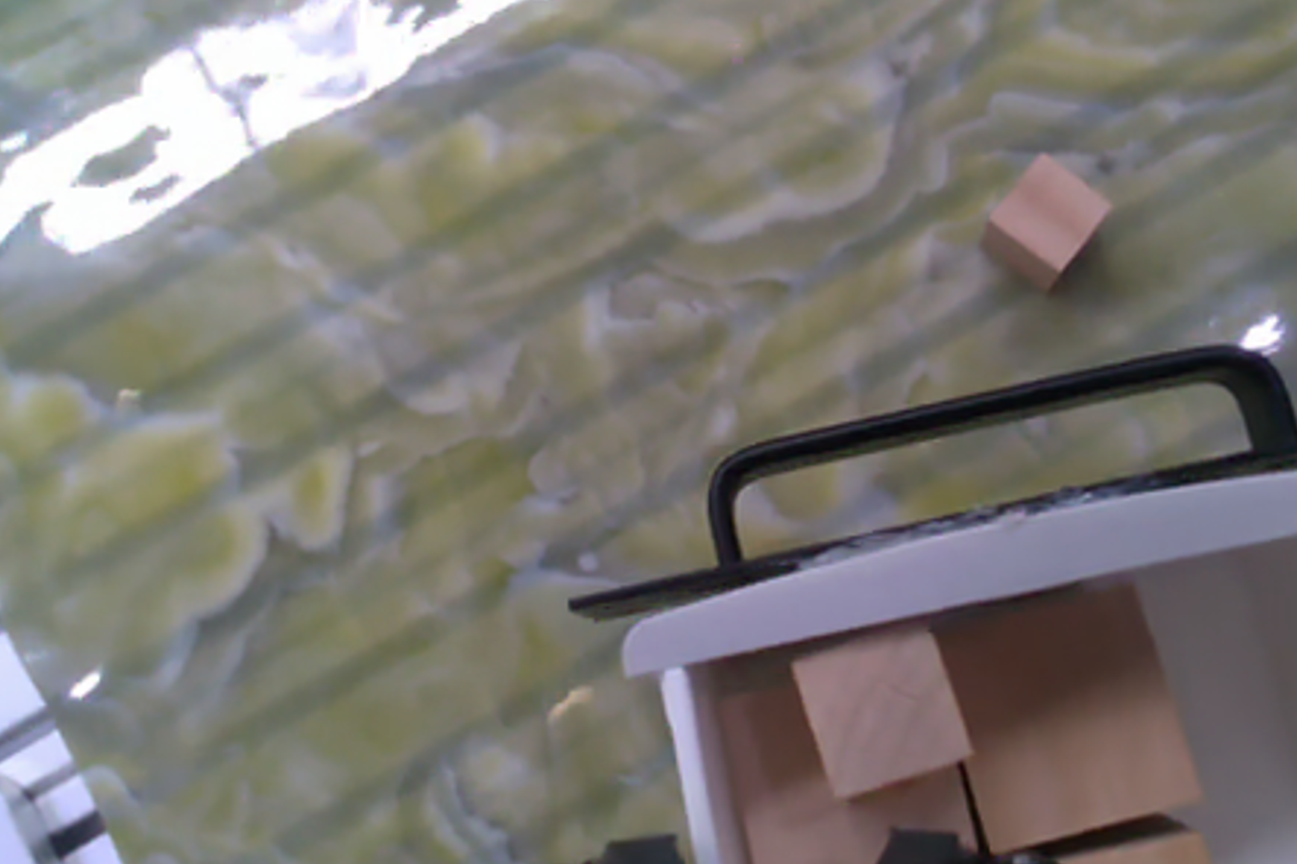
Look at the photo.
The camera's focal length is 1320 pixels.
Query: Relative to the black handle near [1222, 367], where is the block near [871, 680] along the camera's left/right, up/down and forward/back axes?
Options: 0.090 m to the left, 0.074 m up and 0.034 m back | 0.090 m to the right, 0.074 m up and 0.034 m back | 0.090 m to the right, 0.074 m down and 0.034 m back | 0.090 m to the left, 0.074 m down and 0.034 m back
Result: 0.090 m to the left, 0.074 m down and 0.034 m back
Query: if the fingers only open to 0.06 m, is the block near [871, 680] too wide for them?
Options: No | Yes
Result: No
